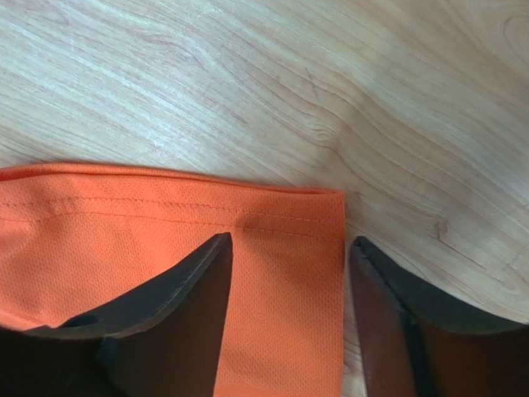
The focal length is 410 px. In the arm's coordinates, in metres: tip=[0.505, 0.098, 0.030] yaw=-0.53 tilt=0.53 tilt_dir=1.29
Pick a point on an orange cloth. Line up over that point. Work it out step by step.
Orange cloth: at (93, 225)
Spot straight below the gripper: (292, 232)
Gap right in the image ~ -0.086 m
Gap up in the image ~ -0.003 m
Image right, in the arm's axes = (cos(yaw), sin(yaw)) = (cos(-0.53), sin(-0.53)) = (0.863, -0.506)
Image up, in the arm's axes = (-sin(yaw), cos(yaw)) = (0.506, 0.863)
Move = gap right * image right + gap up * image up = -0.086 * (0.863, -0.506) + (-0.003) * (0.506, 0.863) = (-0.076, 0.041) m
Goal = tip + move = (0.505, 0.098) + (-0.076, 0.041) = (0.429, 0.139) m
Length of the move = sqrt((-0.076)**2 + 0.041**2) = 0.086 m
Lined up before moving (within 0.02 m)? 0.086 >= 0.02, so no
